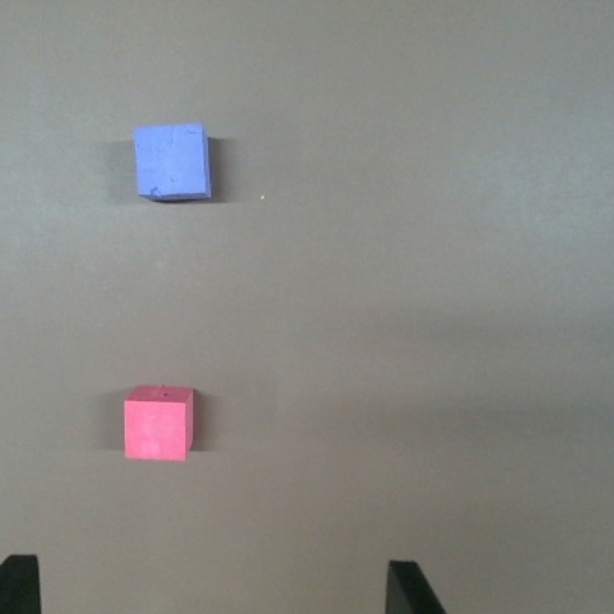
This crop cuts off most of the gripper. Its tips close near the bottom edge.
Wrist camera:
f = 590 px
- planar gripper move to the purple-blue block at (170,152): Left by 2.4 in, up by 8.8 in.
- end effector to the pinkish-red block at (157,409) axial: 15.8 in.
- end effector to the purple-blue block at (170,152) axial: 14.7 in.
- the pinkish-red block at (157,409) lateral displacement from the gripper axis: Left by 3.2 in.
